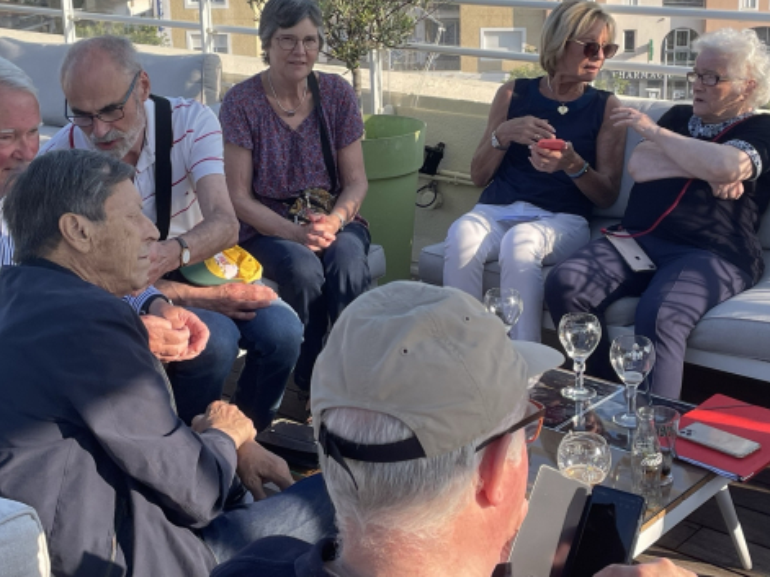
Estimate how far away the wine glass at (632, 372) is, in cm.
221.9
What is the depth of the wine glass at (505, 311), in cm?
257.4
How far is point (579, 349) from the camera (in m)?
2.359
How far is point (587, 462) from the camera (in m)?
1.997
